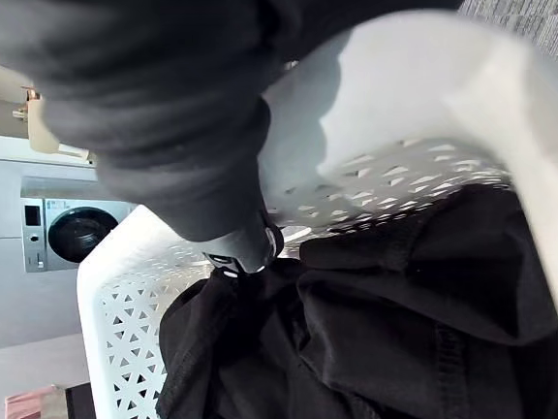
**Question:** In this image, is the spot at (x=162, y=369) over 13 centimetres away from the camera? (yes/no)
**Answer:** yes

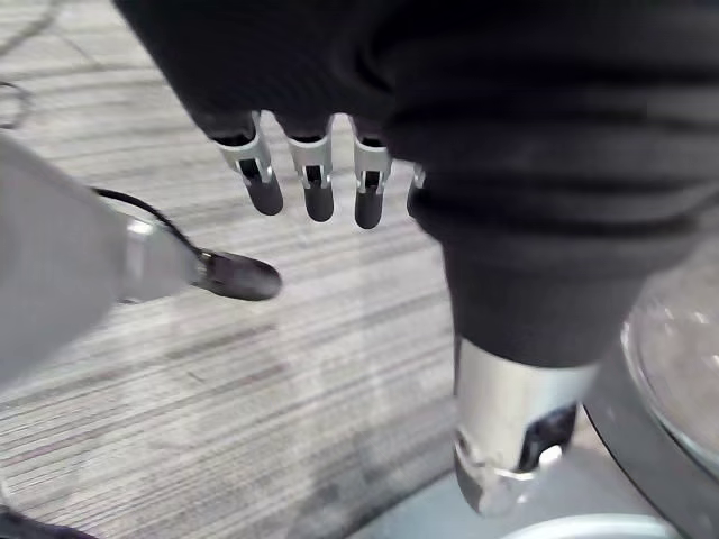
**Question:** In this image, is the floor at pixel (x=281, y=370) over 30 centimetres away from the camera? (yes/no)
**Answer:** yes

